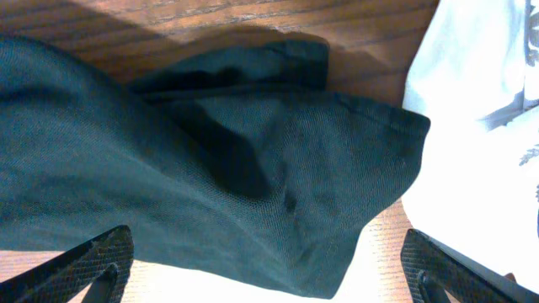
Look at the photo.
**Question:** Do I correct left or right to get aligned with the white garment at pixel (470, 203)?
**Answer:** Right, no doubt.

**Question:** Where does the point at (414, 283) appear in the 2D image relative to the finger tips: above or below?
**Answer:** The point at (414, 283) appears below the finger tips in the 2D image.

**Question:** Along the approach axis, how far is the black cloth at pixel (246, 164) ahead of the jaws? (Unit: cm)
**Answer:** 3.6 cm along the approach axis.

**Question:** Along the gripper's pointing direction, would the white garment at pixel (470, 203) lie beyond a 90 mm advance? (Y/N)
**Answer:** N

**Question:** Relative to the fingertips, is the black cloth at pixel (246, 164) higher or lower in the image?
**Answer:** In the image, the black cloth at pixel (246, 164) appears higher than the fingertips.

